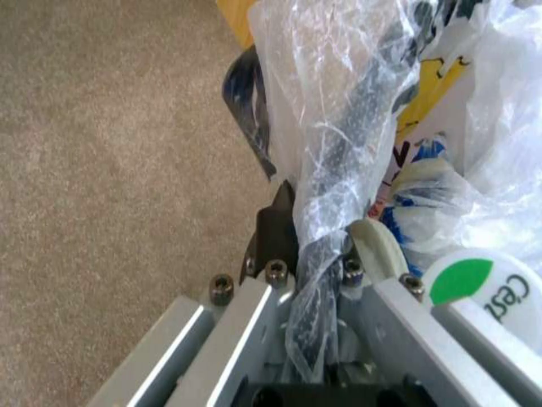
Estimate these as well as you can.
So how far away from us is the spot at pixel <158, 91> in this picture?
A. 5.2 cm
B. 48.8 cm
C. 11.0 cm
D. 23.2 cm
B
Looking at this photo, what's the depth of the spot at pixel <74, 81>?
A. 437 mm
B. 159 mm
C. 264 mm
A
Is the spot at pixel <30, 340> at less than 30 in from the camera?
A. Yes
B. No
A
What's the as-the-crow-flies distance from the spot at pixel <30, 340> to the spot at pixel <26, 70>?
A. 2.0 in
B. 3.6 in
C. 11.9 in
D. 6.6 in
C
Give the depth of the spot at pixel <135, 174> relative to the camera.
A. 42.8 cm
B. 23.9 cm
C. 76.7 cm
A
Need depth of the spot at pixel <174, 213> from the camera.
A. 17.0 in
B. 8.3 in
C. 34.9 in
A
